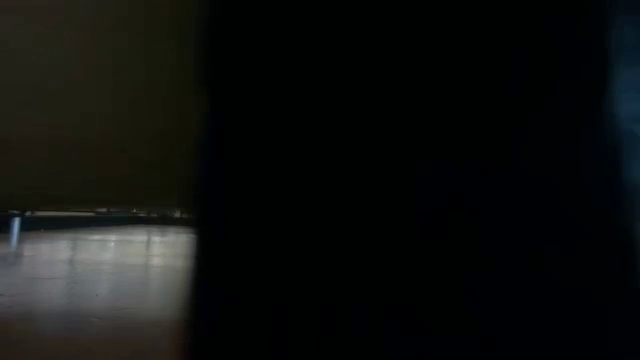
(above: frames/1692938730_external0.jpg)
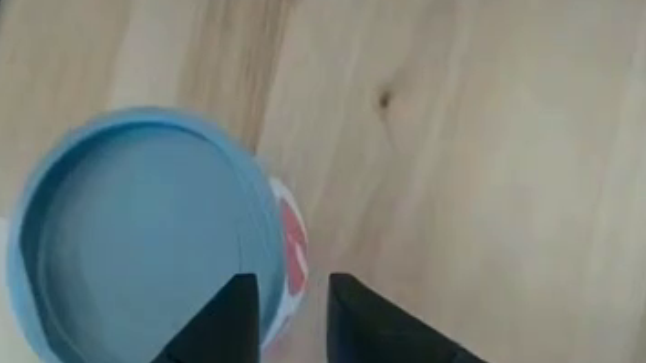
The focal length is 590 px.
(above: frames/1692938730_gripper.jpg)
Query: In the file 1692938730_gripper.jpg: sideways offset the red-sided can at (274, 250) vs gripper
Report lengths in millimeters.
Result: left by 5
